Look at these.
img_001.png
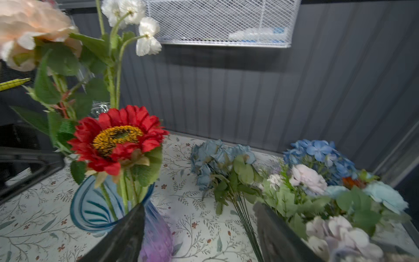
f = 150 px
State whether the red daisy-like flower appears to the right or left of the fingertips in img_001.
left
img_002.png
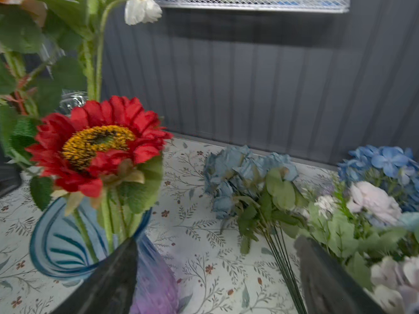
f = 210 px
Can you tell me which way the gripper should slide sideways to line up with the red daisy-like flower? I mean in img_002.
left
